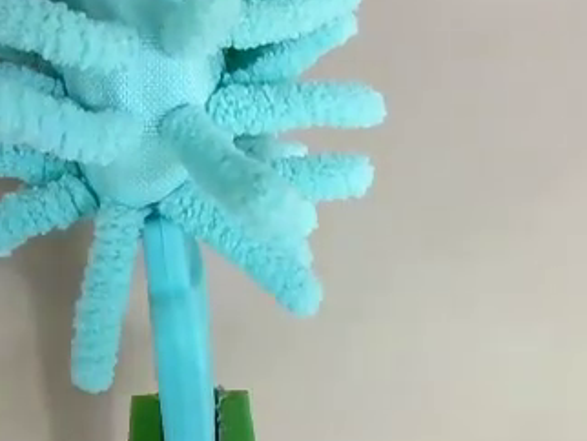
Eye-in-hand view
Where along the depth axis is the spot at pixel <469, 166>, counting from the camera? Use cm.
The spot at pixel <469, 166> appears at a camera distance of 25.4 centimeters.
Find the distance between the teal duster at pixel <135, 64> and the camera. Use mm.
The distance between the lens and the teal duster at pixel <135, 64> is 91 millimeters.
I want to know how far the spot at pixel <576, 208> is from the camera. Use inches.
The spot at pixel <576, 208> lies at roughly 12.4 inches from the camera.
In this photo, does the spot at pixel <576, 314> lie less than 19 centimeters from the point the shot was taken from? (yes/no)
no
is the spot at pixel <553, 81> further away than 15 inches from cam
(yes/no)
no
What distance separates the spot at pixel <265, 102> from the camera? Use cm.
The spot at pixel <265, 102> appears at a camera distance of 10.7 centimeters.
